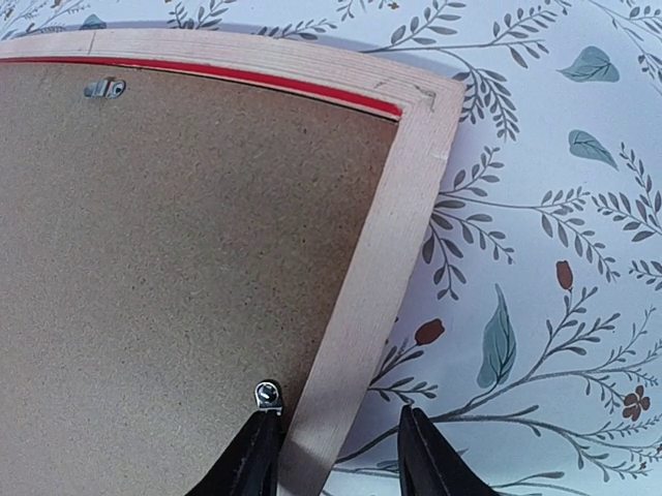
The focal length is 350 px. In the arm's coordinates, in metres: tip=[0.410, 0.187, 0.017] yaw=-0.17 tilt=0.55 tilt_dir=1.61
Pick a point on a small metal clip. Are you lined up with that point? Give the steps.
Small metal clip: at (267, 390)
Going straight down, the gripper lands at: (337, 426)
Offset right in the picture ≈ -0.022 m
Offset up in the picture ≈ 0.009 m
Picture right, in the arm's axes = (cos(yaw), sin(yaw)) = (cos(-0.17), sin(-0.17)) = (0.986, -0.169)
Picture up, in the arm's axes = (-sin(yaw), cos(yaw)) = (0.169, 0.986)
Move = offset right × picture right + offset up × picture up = -0.022 × (0.986, -0.169) + 0.009 × (0.169, 0.986) = (-0.020, 0.013) m
Goal = tip + move = (0.410, 0.187) + (-0.020, 0.013) = (0.390, 0.200) m
Distance to move = √((-0.020)² + 0.013²) = 0.024 m
Lined up (within 0.02 m)? 0.024 ≥ 0.02, so no
